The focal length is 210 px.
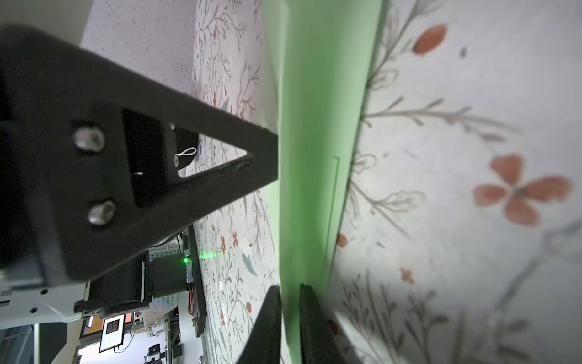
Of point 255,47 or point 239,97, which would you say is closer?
point 255,47

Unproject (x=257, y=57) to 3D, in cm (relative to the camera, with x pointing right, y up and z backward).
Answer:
(-2.4, 8.2, -14.7)

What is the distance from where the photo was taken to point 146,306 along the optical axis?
314mm

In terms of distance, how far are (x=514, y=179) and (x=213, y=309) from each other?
310 millimetres

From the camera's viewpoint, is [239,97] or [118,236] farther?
[239,97]

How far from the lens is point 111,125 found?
6.4 cm

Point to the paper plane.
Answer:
(315, 125)

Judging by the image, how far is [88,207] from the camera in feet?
0.20

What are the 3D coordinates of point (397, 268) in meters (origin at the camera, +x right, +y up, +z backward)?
(0.031, -0.024, -0.062)

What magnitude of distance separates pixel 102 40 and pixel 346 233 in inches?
22.44

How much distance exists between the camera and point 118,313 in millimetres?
299

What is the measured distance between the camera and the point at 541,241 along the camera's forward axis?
0.04m

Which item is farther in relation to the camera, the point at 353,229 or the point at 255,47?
the point at 255,47

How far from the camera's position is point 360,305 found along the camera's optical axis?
0.242 feet

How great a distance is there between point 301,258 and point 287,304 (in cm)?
2.1

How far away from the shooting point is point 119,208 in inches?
2.65

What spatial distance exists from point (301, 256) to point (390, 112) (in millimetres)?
67

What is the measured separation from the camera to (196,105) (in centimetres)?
7.0
